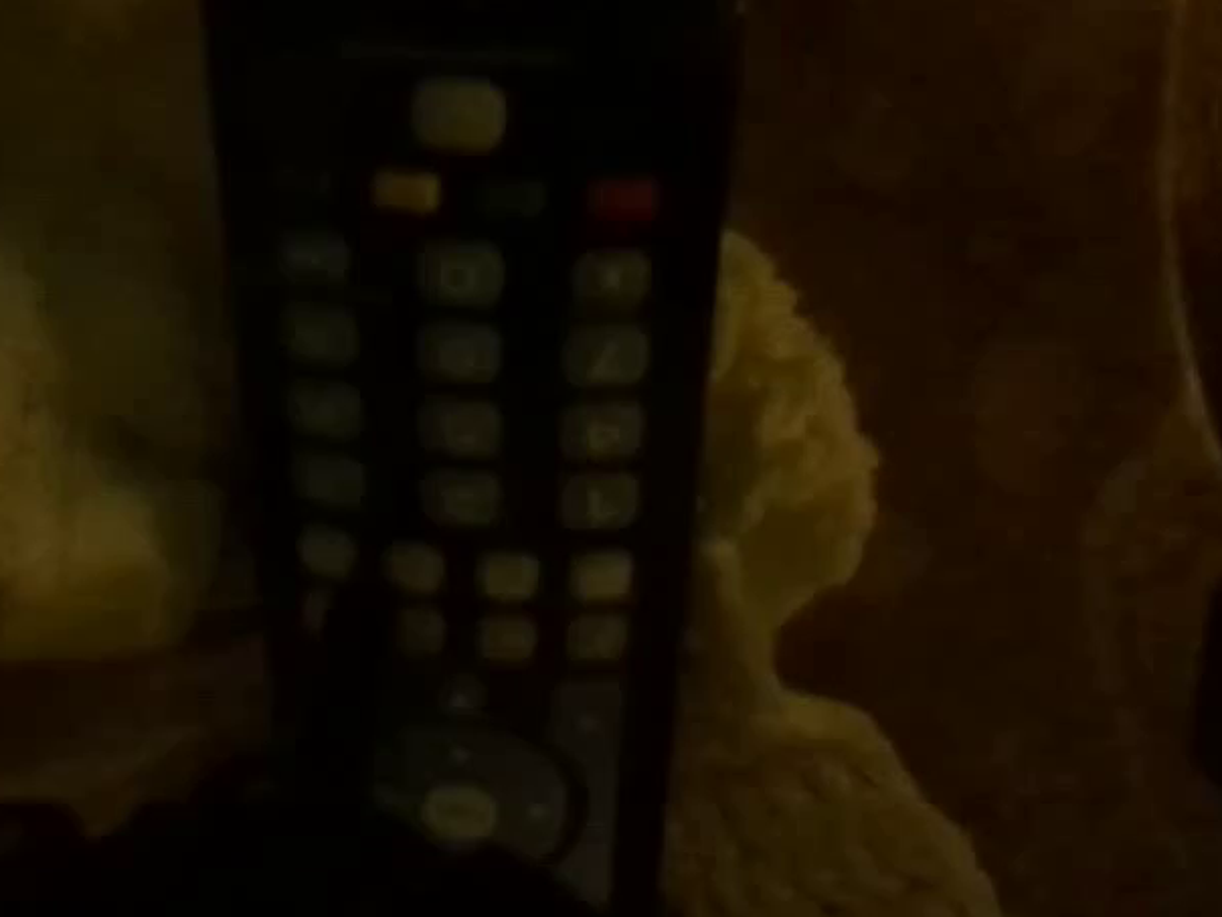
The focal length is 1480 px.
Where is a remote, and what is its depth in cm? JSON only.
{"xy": [464, 391], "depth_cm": 14.6}
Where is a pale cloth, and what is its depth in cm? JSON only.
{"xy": [846, 796], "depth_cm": 20.5}
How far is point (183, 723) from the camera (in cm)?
19.1
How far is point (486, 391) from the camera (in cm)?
14.5
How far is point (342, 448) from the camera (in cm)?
15.1
